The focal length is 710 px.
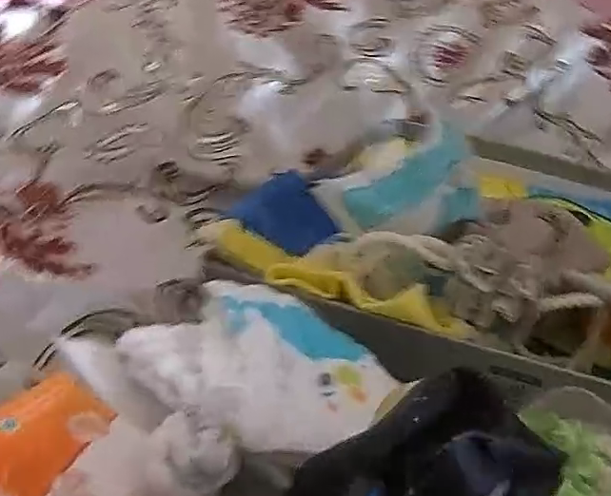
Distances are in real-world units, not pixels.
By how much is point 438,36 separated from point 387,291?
38.5 cm

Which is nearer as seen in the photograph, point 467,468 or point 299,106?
point 467,468

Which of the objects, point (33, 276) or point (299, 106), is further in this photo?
point (299, 106)

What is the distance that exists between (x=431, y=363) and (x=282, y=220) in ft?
0.45

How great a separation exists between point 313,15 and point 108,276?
375 millimetres

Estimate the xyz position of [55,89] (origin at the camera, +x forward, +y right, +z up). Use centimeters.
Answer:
(57.2, -21.7, 13.7)

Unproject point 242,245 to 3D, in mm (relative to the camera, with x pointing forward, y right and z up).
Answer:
(370, -33, 2)

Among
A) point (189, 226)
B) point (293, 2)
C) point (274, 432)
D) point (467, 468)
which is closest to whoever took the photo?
point (467, 468)

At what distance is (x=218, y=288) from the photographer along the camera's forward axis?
308 millimetres

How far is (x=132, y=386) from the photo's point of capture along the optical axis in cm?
25.9

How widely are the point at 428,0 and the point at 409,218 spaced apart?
0.41 metres

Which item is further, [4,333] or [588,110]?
[588,110]

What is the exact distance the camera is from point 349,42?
62.1 centimetres

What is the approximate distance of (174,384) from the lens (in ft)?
0.81

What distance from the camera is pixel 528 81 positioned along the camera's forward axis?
575mm

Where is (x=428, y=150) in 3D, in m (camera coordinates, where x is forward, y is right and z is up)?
(0.349, 0.061, 0.049)

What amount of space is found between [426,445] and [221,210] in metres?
0.36

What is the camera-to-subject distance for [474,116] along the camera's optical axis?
0.56 metres

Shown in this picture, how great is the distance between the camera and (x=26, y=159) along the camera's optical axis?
48.7cm

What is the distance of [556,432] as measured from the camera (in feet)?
0.72

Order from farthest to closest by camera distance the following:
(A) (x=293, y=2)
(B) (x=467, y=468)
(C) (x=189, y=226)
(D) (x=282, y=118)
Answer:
1. (A) (x=293, y=2)
2. (D) (x=282, y=118)
3. (C) (x=189, y=226)
4. (B) (x=467, y=468)

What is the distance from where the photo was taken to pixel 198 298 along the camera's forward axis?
0.38 metres

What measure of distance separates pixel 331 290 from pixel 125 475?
14.5cm
